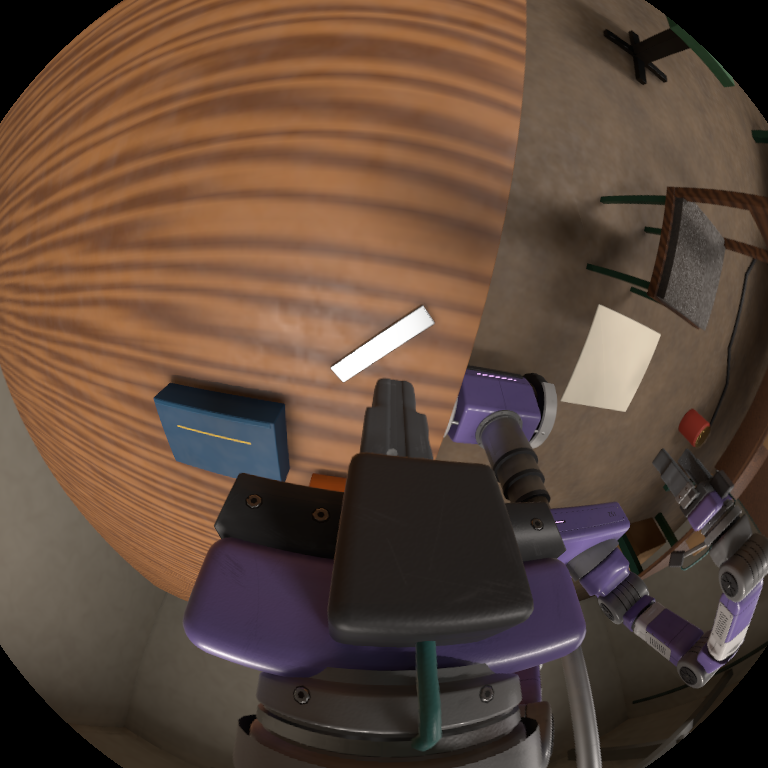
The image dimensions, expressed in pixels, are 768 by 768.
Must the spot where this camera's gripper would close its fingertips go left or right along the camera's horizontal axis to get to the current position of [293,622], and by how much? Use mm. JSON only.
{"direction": "left", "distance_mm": 21}

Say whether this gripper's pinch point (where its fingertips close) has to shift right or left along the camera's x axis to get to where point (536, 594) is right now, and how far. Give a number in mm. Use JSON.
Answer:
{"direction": "right", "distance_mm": 32}

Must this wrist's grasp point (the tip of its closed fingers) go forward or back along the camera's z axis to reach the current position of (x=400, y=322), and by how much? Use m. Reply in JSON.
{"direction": "forward", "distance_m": 0.161}

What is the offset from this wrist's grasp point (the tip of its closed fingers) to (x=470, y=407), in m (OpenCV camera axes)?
(0.307, 0.075, 0.813)

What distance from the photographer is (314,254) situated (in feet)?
0.944

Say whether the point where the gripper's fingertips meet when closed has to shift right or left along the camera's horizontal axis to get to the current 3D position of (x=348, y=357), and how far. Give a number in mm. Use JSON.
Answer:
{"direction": "left", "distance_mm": 48}

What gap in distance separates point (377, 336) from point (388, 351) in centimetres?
2.3

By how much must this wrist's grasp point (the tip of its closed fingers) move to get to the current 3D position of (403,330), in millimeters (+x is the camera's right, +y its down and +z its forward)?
(19, -72, 166)

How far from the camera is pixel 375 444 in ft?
0.337

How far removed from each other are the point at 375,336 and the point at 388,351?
0.025 metres

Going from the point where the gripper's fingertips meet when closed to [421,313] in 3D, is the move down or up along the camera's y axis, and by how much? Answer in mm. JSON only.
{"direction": "up", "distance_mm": 90}

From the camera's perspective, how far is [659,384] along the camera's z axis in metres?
1.301

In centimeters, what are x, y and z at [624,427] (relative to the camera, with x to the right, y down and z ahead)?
(174.1, 31.5, 148.3)

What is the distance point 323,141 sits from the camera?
220 mm

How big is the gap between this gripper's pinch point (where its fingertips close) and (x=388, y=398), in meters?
0.026

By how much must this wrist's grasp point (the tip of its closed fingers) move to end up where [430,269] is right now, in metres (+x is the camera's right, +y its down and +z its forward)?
(0.048, -0.138, 0.137)

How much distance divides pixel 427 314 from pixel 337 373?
13.4 cm

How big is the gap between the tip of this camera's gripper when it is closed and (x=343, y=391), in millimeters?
226

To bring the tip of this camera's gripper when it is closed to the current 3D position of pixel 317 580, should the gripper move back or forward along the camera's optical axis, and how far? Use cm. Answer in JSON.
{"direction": "back", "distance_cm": 11.1}

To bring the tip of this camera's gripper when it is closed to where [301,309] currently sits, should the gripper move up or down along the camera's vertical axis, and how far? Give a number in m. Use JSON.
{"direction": "up", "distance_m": 0.099}
